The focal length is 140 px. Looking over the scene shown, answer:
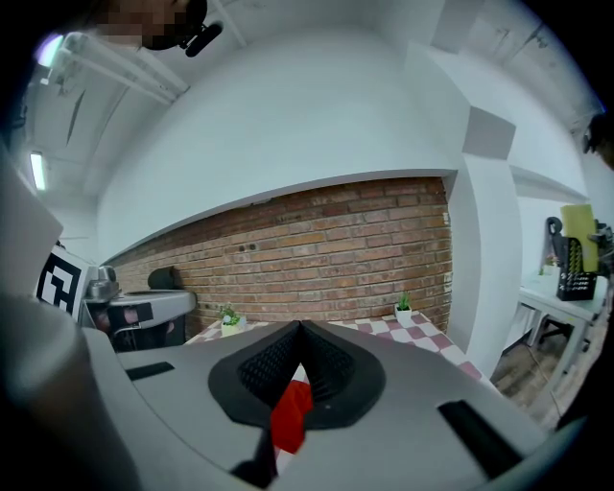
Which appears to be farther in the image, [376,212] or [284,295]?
[284,295]

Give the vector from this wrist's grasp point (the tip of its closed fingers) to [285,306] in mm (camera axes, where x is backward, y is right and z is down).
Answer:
(-649, -85, 251)

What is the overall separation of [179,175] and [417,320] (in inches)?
61.13

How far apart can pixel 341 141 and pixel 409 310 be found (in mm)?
793

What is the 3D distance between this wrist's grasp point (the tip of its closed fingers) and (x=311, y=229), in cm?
61.7

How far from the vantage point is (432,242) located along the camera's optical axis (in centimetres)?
58.2

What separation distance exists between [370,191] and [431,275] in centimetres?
53.0

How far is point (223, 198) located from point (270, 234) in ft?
0.983

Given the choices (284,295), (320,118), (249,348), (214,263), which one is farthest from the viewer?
(214,263)

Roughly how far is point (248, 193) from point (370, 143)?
0.568 metres

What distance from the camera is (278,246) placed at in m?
0.740

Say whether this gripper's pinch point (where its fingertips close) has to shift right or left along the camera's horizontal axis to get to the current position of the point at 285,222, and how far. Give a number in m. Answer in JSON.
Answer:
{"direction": "left", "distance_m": 0.080}

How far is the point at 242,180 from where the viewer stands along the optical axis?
60.8 centimetres

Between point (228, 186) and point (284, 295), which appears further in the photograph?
point (284, 295)

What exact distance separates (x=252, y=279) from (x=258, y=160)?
61.4cm

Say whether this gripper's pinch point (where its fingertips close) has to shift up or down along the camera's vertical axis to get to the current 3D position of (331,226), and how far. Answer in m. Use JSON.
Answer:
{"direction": "up", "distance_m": 0.167}

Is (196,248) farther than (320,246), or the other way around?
(196,248)

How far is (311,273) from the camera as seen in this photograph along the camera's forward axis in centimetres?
71.6

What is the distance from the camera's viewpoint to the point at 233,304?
826mm

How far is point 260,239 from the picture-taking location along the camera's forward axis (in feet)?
2.488

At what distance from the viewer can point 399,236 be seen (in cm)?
61.8

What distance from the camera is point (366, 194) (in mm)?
634

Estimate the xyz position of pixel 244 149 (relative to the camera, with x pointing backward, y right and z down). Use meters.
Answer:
(-0.597, -0.285, -0.498)

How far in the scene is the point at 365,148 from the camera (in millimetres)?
494

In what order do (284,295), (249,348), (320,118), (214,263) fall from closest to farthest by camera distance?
(249,348)
(320,118)
(284,295)
(214,263)

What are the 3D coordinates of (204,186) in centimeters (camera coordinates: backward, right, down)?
(-65.5, -52.3, -34.5)

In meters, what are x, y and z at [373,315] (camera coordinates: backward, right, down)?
(-0.664, 0.366, 0.336)
